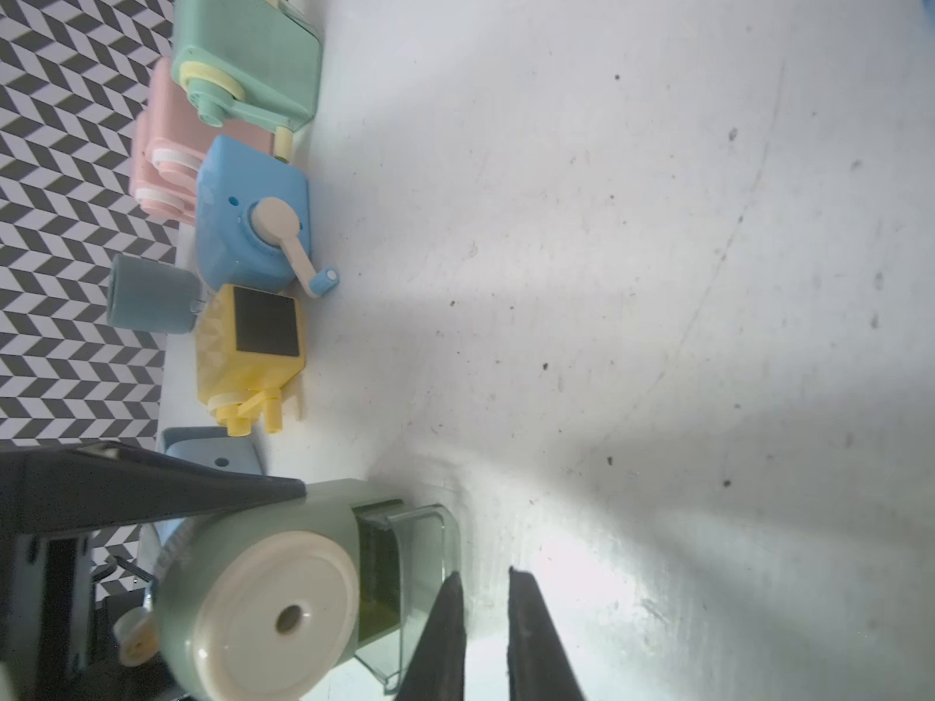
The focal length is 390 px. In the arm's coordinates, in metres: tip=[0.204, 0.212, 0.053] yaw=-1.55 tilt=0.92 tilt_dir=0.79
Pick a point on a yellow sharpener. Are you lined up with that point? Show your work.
Yellow sharpener: pixel (250, 322)
Where the gripper would land if lowered straight down: (557, 545)
Offset right in the picture ~ -0.175 m
Offset up in the picture ~ 0.090 m
Picture right, in the arm's axes = (cos(yaw), sin(yaw)) = (cos(-1.55), sin(-1.55)) = (0.021, -1.000)
Picture up, in the arm's axes = (-sin(yaw), cos(yaw)) = (1.000, 0.021)
Move = offset right * picture right + offset up * picture up = -0.175 * (0.021, -1.000) + 0.090 * (1.000, 0.021) = (0.086, 0.177) m
Target = tip + move = (0.204, 0.212) + (0.086, 0.177) = (0.290, 0.389) m
Length of the move = sqrt(0.086**2 + 0.177**2) = 0.197 m
Lined up (within 0.02 m)? 0.197 >= 0.02, so no
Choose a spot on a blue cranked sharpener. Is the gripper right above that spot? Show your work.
Blue cranked sharpener: pixel (254, 208)
Where the gripper would land if lowered straight down: (557, 545)
Offset right in the picture ~ -0.173 m
Offset up in the picture ~ 0.155 m
Picture right, in the arm's axes = (cos(yaw), sin(yaw)) = (cos(-1.55), sin(-1.55)) = (0.021, -1.000)
Picture up, in the arm's axes = (-sin(yaw), cos(yaw)) = (1.000, 0.021)
Move = offset right * picture right + offset up * picture up = -0.173 * (0.021, -1.000) + 0.155 * (1.000, 0.021) = (0.151, 0.176) m
Target = tip + move = (0.204, 0.212) + (0.151, 0.176) = (0.355, 0.388) m
Length of the move = sqrt(0.151**2 + 0.176**2) = 0.232 m
Lined up (within 0.02 m)? 0.232 >= 0.02, so no
